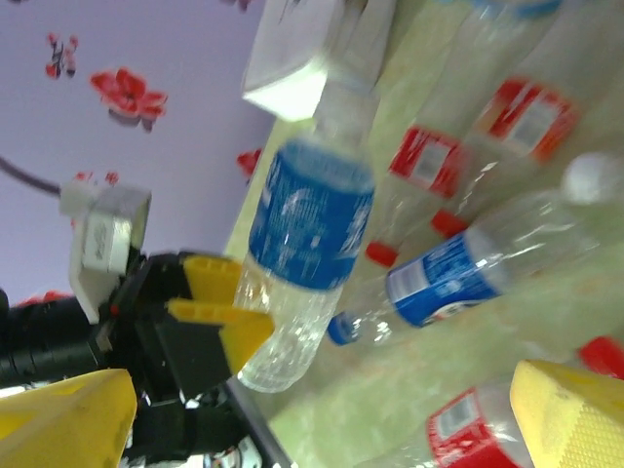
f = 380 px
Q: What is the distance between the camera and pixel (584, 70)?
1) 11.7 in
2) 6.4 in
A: 1
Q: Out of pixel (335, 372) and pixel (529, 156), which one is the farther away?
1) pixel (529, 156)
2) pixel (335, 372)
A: 2
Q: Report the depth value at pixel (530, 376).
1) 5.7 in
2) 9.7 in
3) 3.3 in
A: 3
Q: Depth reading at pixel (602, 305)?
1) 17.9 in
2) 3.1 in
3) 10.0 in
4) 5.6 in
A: 3
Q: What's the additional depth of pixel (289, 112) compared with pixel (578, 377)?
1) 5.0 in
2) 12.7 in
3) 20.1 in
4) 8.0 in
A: 3
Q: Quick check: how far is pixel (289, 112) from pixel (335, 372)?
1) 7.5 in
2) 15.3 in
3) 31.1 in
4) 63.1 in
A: 2
